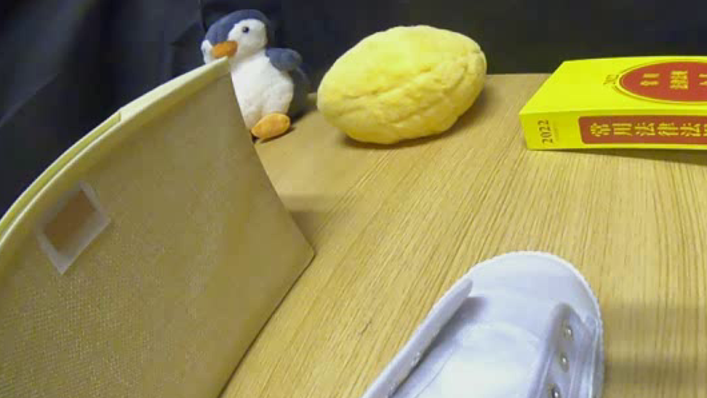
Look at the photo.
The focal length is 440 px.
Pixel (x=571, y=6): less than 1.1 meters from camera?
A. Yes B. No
A
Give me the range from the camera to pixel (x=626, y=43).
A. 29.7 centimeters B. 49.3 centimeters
B
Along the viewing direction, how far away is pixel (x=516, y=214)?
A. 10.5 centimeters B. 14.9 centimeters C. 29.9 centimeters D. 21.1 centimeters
C
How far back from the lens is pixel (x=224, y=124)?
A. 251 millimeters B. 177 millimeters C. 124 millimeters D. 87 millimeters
A
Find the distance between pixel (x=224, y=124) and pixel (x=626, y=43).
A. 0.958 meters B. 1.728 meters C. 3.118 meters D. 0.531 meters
D
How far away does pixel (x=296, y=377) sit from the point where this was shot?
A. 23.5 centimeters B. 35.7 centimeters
A
